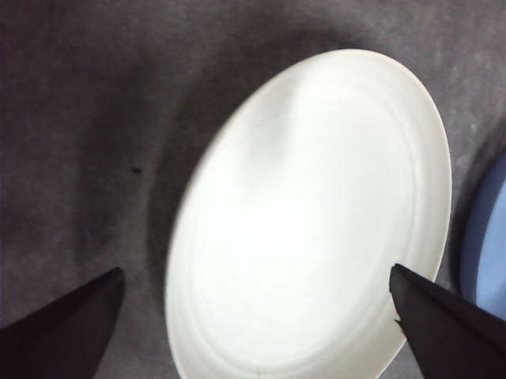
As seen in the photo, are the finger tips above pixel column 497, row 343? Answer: Yes
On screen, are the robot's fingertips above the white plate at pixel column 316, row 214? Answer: No
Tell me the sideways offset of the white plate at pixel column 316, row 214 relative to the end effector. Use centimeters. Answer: Right by 3.2 cm
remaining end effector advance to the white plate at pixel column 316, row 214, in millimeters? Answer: Approx. 85 mm
